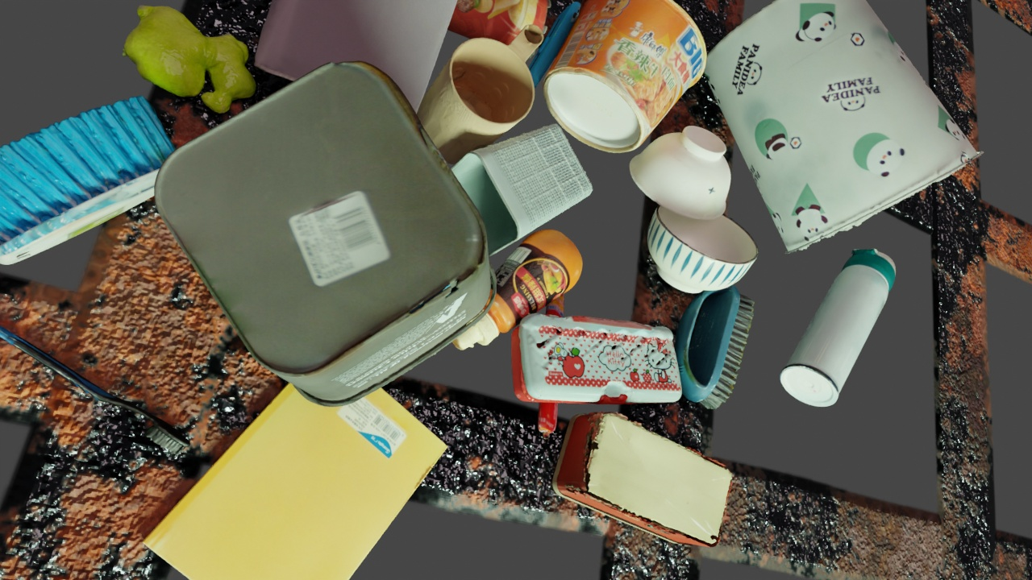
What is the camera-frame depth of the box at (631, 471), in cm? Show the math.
Edge pixels: (562, 445), (725, 512)
Physical size across the line of sight ≈ 17.0 cm
Apparent size = √((725 - 562)² + (512 - 445)²) = 176 px
Focal length ≈ 740 px
Distance = focal length × physical size / apparent size = 740 × 17.0 / 176 = 71.5 cm
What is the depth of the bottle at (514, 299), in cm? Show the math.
Edge pixels: (557, 230), (484, 345)
Physical size across the line of sight ≈ 13.0 cm
Apparent size = √((557 - 484)² + (345 - 230)²) = 136 px
Distance = focal length × physical size / apparent size = 740 × 13.0 / 136 = 70.7 cm
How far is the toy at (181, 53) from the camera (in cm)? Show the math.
Edge pixels: (129, 34), (255, 91)
Physical size across the line of sight ≈ 11.7 cm
Apparent size = √((255 - 129)² + (91 - 34)²) = 138 px
Distance = focal length × physical size / apparent size = 740 × 11.7 / 138 = 62.7 cm
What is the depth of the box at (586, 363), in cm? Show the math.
Edge pixels: (512, 358), (676, 358)
Physical size across the line of sight ≈ 16.1 cm
Apparent size = 676 - 512 = 164 px
Distance = focal length × physical size / apparent size = 740 × 16.1 / 164 = 72.6 cm
